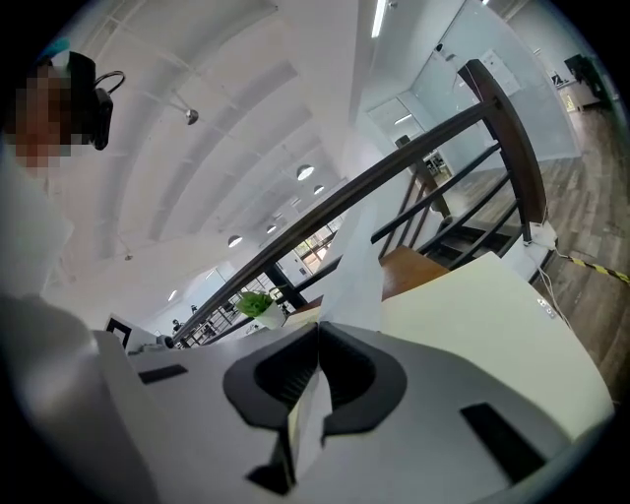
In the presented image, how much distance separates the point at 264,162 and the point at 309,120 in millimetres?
1691

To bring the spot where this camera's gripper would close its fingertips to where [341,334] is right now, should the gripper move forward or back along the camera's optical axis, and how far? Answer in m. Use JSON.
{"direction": "back", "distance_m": 0.021}

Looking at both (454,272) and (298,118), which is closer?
(454,272)

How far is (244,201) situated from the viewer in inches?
179.49

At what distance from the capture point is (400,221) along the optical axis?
554 millimetres

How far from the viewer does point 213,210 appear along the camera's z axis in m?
3.920

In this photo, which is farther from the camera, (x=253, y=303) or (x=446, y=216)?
(x=446, y=216)

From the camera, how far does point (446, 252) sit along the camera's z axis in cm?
158.8

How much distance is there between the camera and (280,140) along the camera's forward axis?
10.841ft

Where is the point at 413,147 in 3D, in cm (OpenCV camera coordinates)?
(36.5, -39.8, 44.4)

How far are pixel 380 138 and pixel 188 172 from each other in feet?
13.726

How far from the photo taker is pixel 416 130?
2.380 m

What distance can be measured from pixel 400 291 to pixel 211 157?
3961 millimetres

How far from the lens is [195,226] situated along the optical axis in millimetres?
3898

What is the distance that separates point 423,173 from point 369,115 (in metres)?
2.063

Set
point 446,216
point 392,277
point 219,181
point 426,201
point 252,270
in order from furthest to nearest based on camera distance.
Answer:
point 219,181
point 446,216
point 252,270
point 426,201
point 392,277

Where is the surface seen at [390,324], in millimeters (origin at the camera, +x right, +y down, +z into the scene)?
(136, 140, 250)

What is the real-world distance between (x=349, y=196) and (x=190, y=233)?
5.516 m

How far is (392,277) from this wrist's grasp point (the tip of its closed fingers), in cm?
34.5

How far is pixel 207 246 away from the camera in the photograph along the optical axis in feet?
14.844

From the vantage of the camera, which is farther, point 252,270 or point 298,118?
point 298,118

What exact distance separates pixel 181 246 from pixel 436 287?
5.763 m

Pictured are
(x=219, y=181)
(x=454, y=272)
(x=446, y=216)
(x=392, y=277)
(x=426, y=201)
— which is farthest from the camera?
(x=219, y=181)

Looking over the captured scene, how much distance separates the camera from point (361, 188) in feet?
1.680

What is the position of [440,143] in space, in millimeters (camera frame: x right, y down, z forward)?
(502, -444, 428)

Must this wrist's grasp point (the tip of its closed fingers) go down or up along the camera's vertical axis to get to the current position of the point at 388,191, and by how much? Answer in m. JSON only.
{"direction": "up", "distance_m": 0.894}

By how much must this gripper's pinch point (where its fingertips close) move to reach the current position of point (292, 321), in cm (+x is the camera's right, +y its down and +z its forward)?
(-6.6, 14.7, 28.9)
